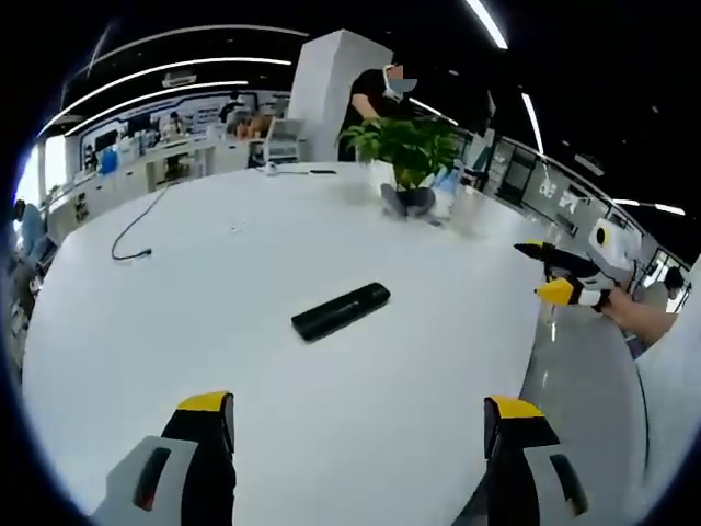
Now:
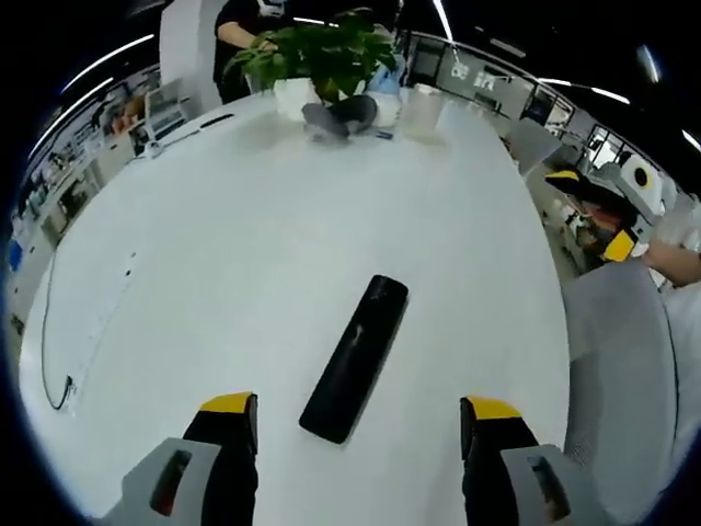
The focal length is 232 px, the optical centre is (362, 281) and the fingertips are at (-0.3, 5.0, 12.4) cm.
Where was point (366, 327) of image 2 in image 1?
[360, 303]
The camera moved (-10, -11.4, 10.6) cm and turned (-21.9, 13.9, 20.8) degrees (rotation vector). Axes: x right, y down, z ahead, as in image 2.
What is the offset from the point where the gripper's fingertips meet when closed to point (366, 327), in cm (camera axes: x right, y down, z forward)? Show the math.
Match in image 1: (360, 303)
Lens distortion: small
With the camera's turn undone = (360, 303) rotated by (21.9, -13.9, -20.8) degrees = (294, 223)
Disparity in y = 223 − 327 = -104 px
Pixels from centre = 223 − 281 = -58 px
Depth = (focal length × move down − pixels from centre × move ahead) / disparity = (232 × (-11.4) − (-58) × 10.6) / (-104) = (-2644.8 − (-614.8)) / (-104) = -2030 / (-104) = 19.5 cm
Right of the camera = (x − centre x) × depth / focal length = (366 − 362) × 19.5 / 232 = 0.3 cm
Down from the camera = (y − centre y) × depth / focal length = (327 − 281) × 19.5 / 232 = 3.9 cm
Offset = (right, down, depth) − fingertips = (0.3, 3.9, 19.5) − (-0.3, 5.0, 12.4) = (0.6, -1.1, 7.1) cm
Between the fingers? no
